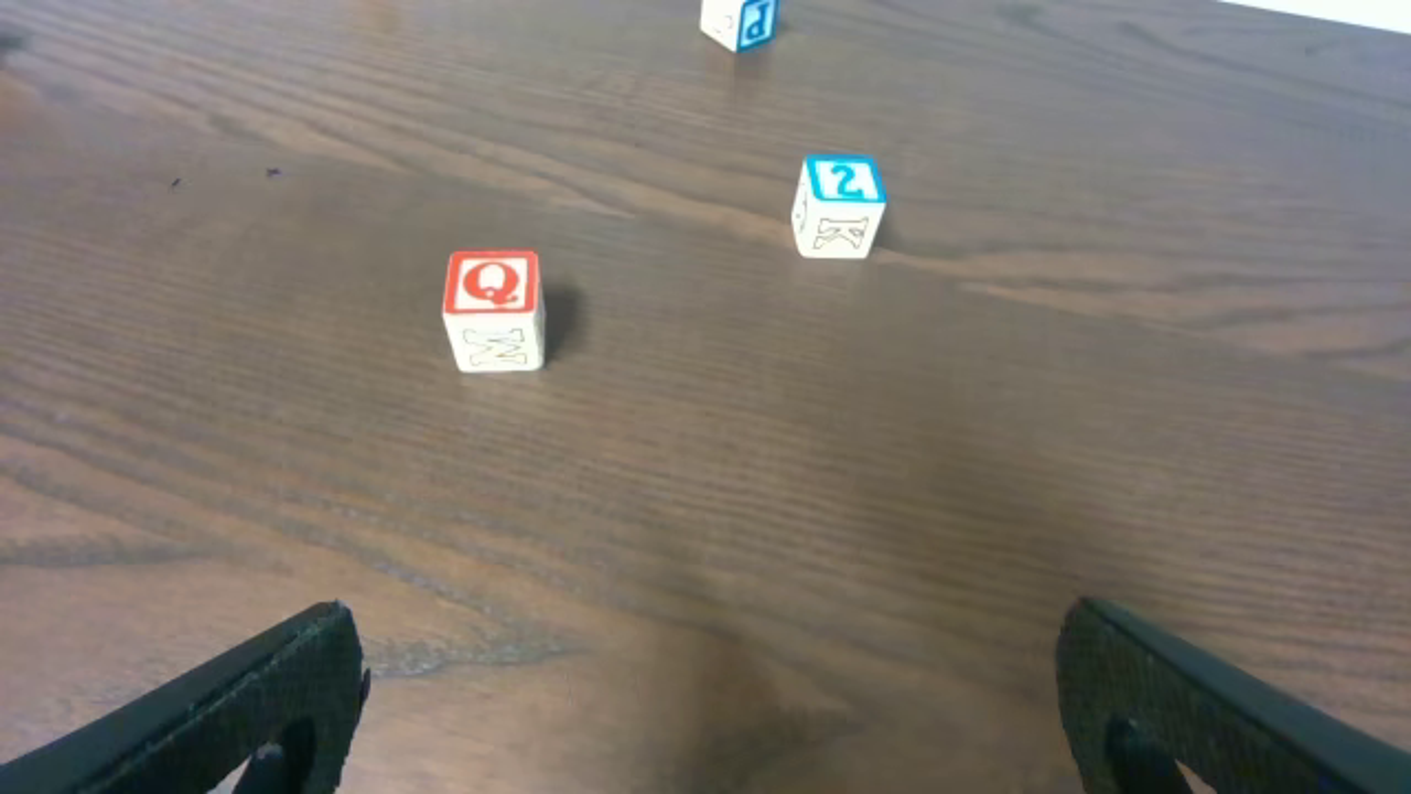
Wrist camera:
<question>Wider than 4.4 cm? I mean the cube near [492, 312]. Yes or no?</question>
<answer>no</answer>
